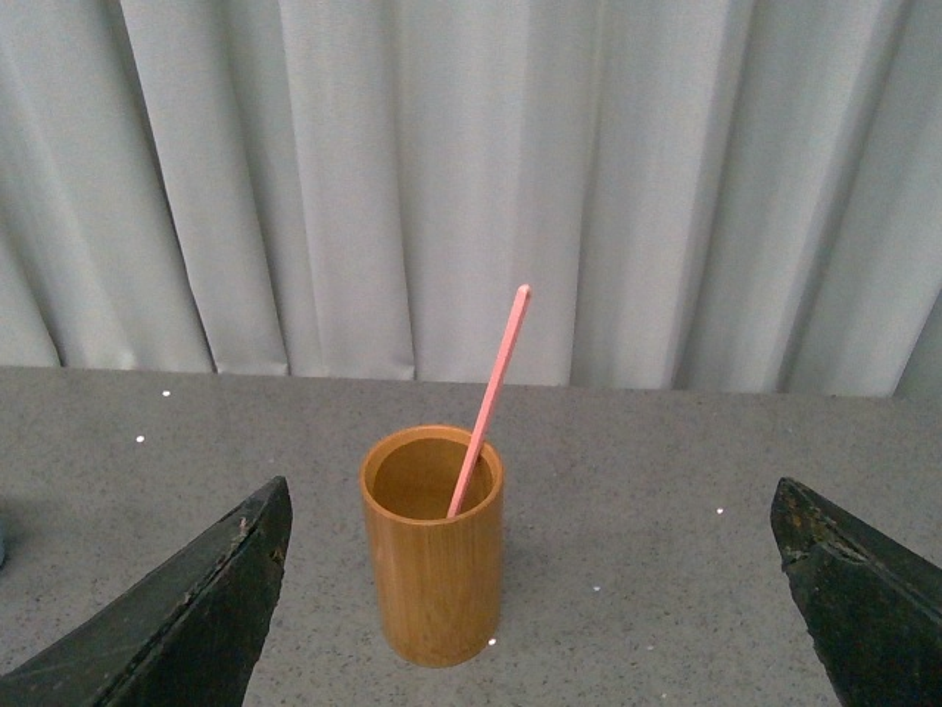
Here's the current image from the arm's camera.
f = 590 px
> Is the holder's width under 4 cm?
no
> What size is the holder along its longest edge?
14.7 cm
